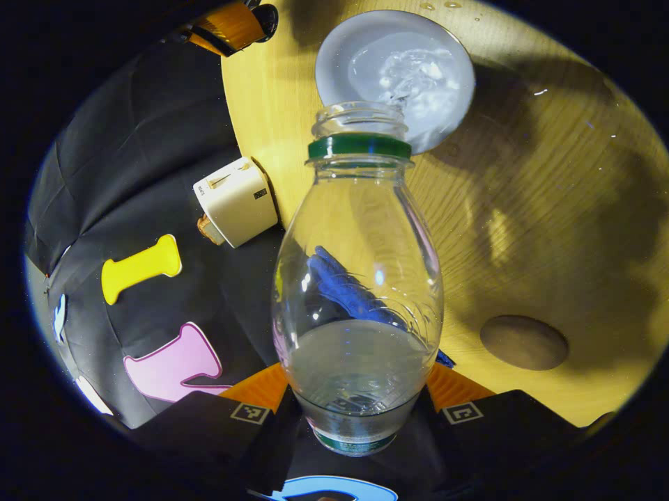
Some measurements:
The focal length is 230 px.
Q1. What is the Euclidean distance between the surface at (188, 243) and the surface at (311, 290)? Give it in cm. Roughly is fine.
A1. about 51 centimetres

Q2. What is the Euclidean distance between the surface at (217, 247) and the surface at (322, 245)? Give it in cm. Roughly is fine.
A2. about 50 centimetres

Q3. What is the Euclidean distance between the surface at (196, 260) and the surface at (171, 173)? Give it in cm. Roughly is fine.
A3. about 28 centimetres

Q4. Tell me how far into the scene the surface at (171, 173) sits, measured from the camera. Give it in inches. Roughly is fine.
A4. about 17 inches

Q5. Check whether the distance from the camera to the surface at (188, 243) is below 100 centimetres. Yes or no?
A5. yes

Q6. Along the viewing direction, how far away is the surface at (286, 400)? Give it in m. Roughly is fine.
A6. about 0.08 metres

